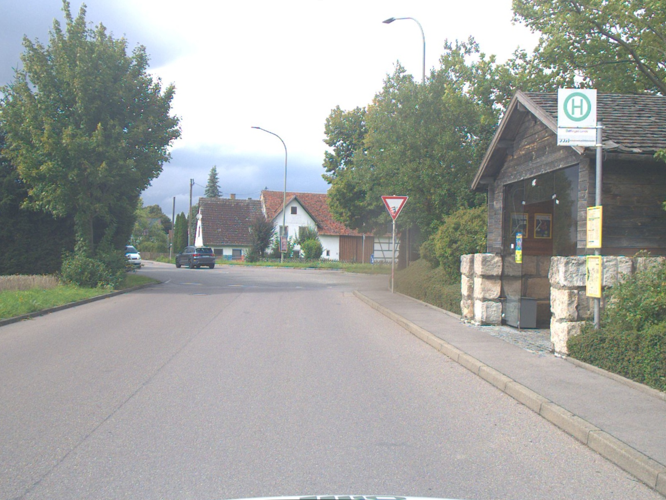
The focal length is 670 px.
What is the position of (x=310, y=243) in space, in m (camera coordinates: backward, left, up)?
(-58.30, 1.96, 0.54)

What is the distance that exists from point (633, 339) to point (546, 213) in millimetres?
6663

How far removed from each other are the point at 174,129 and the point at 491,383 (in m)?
20.7

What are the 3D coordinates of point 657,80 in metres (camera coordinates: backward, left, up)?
(-16.54, -7.90, 3.94)

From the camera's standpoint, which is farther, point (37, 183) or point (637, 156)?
point (37, 183)

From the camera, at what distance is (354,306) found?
714 inches

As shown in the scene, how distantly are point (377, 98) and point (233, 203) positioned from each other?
182 feet

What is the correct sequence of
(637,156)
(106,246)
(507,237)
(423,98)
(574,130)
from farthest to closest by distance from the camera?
1. (106,246)
2. (423,98)
3. (507,237)
4. (637,156)
5. (574,130)

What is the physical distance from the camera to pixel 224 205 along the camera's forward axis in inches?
3065

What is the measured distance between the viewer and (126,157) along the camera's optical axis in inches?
932

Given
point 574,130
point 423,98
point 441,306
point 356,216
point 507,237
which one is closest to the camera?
point 574,130

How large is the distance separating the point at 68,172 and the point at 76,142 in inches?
40.2

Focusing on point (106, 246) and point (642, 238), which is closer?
point (642, 238)

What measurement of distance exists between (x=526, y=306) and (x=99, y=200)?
1983cm

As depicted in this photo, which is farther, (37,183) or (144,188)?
(144,188)

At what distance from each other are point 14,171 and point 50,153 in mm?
5136

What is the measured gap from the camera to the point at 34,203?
25770mm

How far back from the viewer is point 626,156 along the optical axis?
28.1 ft

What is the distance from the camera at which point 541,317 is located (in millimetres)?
13422

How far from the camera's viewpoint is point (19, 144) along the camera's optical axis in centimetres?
2334

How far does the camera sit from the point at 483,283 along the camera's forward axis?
42.3 feet

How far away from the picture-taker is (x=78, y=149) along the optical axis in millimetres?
22276

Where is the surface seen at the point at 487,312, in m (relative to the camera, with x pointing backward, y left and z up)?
(-12.81, -2.92, -1.13)
